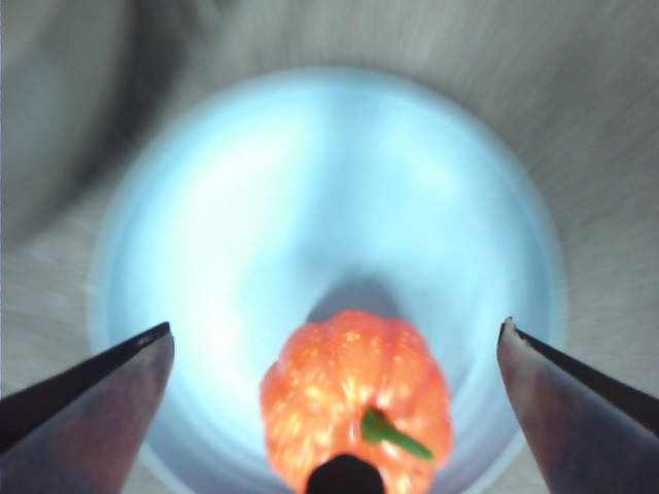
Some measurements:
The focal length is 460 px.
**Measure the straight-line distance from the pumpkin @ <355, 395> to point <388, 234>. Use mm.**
About 83 mm.

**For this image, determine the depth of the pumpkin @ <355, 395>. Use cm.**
About 17.1 cm.

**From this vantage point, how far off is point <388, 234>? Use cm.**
About 22.4 cm.

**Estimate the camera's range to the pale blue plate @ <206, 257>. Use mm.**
About 221 mm.

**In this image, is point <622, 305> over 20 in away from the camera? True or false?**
False.

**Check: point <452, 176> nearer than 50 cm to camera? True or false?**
True.

